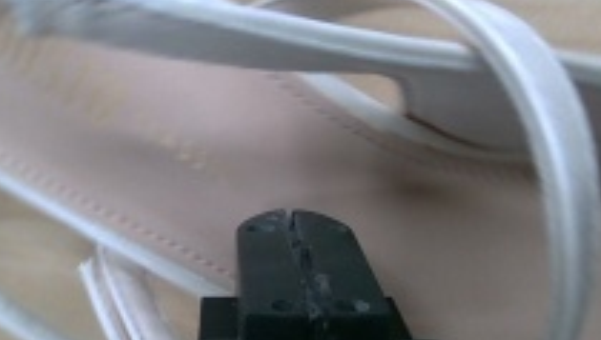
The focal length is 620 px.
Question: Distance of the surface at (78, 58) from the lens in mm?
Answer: 161 millimetres

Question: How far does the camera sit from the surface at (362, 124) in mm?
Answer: 141 millimetres

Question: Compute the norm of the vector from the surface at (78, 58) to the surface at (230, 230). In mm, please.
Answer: 61 millimetres

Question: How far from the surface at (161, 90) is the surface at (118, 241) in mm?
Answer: 41 millimetres

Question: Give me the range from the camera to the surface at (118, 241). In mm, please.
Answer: 152 millimetres

